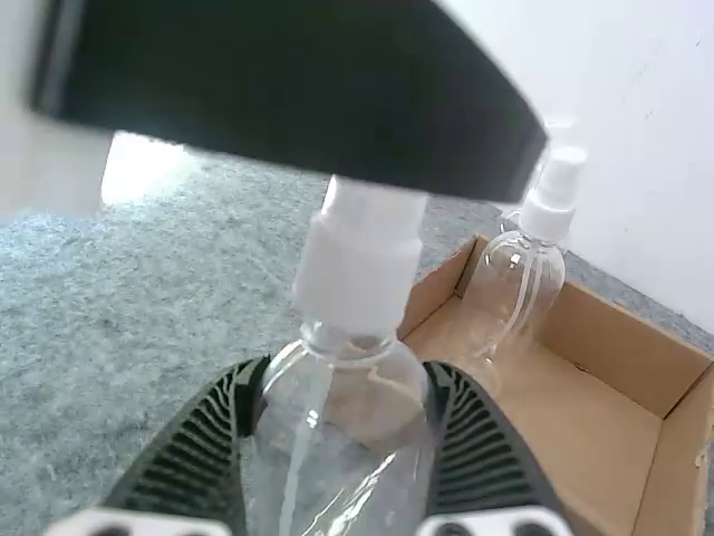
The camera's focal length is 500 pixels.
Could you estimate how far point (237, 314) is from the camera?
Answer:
12.0 in
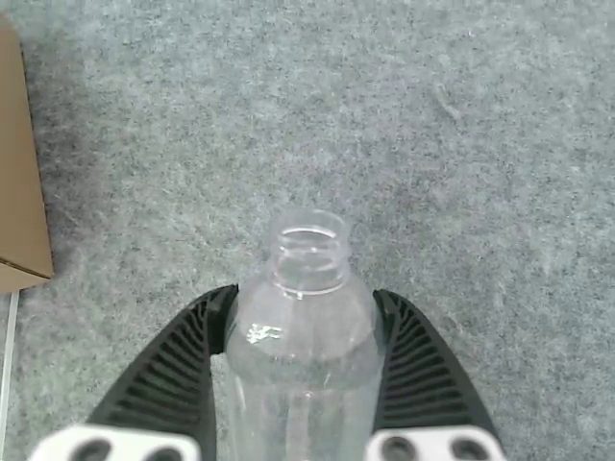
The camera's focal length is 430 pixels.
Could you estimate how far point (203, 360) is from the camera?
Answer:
4.0 in
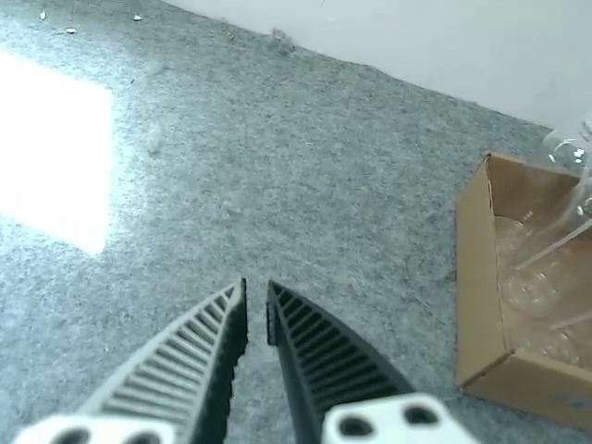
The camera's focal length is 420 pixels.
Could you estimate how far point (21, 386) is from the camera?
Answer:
9.3 in
